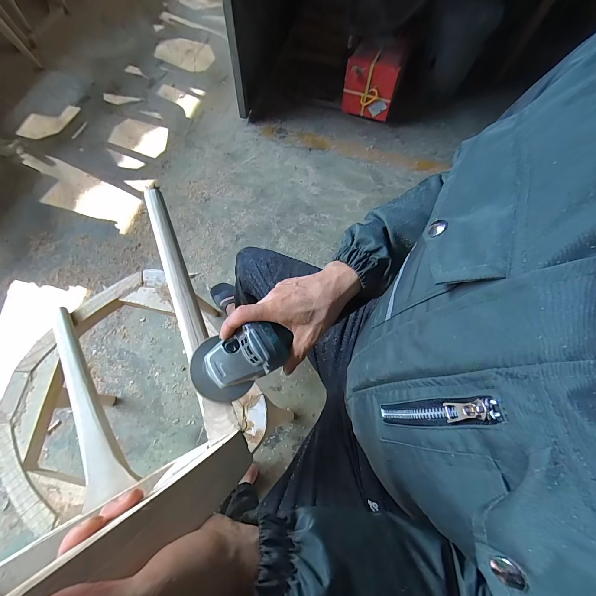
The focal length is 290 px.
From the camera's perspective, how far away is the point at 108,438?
0.581 metres

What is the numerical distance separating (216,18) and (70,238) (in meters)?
1.616

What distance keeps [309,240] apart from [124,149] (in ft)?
3.395

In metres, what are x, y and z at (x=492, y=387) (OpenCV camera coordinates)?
(0.098, 0.046, 0.149)

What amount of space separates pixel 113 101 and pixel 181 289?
66.72 inches

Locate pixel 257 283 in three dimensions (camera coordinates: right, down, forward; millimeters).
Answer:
(-90, -31, 648)

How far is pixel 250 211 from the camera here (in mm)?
1342

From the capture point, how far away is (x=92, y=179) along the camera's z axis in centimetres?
135.4

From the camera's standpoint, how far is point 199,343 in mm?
425

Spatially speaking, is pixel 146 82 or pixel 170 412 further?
pixel 146 82

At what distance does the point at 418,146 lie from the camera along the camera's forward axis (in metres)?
1.599

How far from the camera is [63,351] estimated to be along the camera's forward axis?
623 millimetres

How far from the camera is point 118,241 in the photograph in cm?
128.3

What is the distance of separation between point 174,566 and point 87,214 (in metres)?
1.528

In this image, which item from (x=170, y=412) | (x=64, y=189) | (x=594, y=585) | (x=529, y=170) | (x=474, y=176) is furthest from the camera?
(x=64, y=189)

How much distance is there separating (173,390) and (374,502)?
2.760 ft

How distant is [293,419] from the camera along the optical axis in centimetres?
102.4

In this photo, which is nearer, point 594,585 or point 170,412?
point 594,585

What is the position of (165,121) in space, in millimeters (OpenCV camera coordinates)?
(-674, -897, 1496)

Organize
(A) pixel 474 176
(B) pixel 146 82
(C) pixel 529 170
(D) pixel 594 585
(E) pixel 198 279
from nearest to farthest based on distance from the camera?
(D) pixel 594 585 → (C) pixel 529 170 → (A) pixel 474 176 → (E) pixel 198 279 → (B) pixel 146 82

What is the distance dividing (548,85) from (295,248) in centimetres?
109.4

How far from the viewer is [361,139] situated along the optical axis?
1561 millimetres

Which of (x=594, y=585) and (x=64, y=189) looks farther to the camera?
(x=64, y=189)
